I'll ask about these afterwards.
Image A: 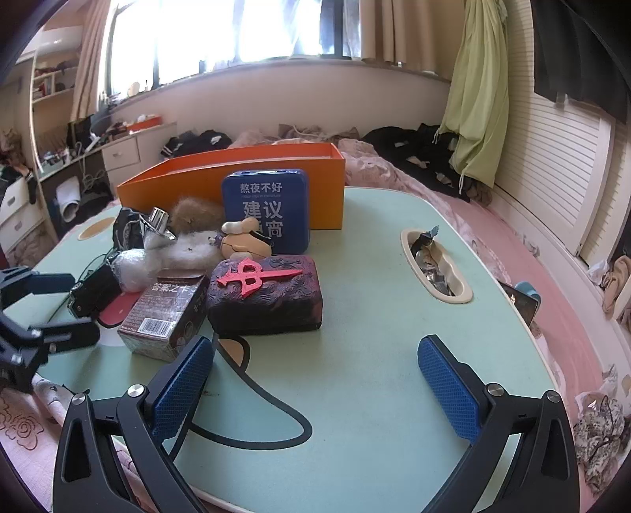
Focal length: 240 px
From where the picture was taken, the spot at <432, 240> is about 208 millimetres away.
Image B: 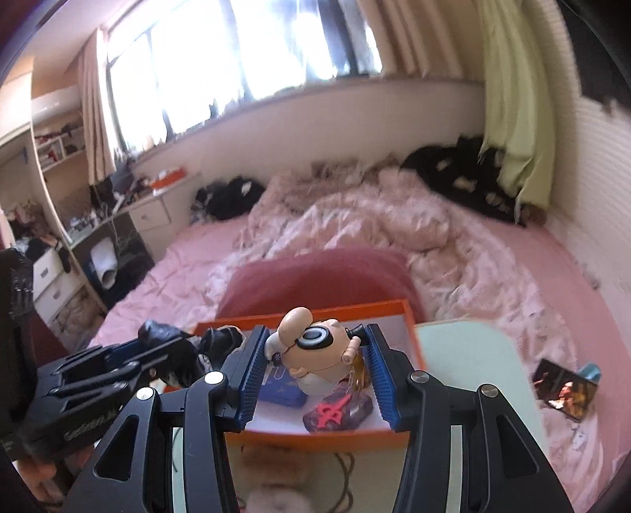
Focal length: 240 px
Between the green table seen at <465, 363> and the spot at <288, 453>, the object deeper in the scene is the green table seen at <465, 363>.
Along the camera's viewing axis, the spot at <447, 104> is 750 millimetres out.
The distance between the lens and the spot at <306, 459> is 163 millimetres.
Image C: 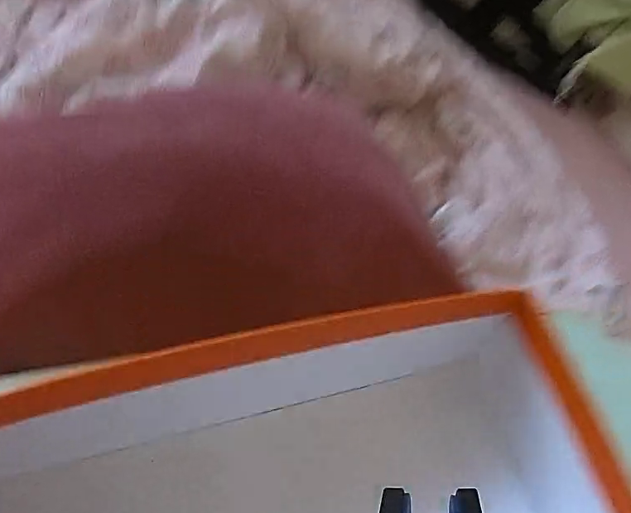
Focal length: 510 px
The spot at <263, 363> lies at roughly 176 millimetres from the camera.
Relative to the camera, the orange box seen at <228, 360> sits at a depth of 169 millimetres.
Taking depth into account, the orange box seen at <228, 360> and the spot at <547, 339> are 125 millimetres apart.
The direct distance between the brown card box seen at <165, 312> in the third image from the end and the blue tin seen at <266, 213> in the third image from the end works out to 102 millimetres.
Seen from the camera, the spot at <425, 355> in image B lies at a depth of 233 millimetres.
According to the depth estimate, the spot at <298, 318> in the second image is 109 millimetres from the camera.
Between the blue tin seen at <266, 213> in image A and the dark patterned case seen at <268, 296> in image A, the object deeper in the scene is the blue tin.
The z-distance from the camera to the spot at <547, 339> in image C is 189 millimetres.
